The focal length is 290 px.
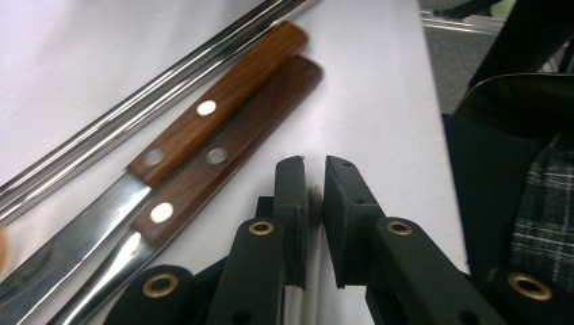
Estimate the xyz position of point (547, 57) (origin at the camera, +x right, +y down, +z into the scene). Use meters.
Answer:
(0.238, -0.095, 0.265)

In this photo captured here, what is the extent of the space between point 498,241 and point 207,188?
0.198 meters

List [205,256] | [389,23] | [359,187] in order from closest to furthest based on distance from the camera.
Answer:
[359,187] → [205,256] → [389,23]

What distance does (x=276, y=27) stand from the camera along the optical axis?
0.136m

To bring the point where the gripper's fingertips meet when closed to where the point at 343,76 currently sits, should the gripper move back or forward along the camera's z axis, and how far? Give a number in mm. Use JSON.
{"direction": "forward", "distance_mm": 27}

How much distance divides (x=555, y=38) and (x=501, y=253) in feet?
0.657

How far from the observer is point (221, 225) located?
0.355ft

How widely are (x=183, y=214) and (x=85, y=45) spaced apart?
10.5 centimetres

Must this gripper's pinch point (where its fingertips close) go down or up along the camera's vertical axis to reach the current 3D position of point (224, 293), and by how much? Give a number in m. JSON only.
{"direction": "down", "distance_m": 0.016}

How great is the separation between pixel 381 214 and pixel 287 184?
26 mm

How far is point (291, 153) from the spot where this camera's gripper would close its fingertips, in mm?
16

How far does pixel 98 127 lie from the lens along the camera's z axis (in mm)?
121

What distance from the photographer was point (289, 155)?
4.77 inches

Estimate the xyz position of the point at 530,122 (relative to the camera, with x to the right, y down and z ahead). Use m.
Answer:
(0.213, -0.034, 0.253)

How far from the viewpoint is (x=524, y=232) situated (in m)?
0.190

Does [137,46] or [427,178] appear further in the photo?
[137,46]

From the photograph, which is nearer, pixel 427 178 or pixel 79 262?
pixel 79 262

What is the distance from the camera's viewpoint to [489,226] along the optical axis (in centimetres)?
19.9

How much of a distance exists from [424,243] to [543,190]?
0.647 ft

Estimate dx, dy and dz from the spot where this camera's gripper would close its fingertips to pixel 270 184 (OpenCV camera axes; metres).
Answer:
(-0.017, 0.002, 0.003)

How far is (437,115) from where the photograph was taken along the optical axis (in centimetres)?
13.2

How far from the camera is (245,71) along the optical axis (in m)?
0.125

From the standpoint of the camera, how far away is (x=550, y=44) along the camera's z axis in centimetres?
25.7

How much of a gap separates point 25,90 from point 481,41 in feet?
3.600

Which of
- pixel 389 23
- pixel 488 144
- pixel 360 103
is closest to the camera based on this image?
pixel 360 103

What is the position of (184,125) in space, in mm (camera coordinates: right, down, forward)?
(-39, -14, 112)

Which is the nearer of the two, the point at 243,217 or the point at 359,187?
the point at 359,187
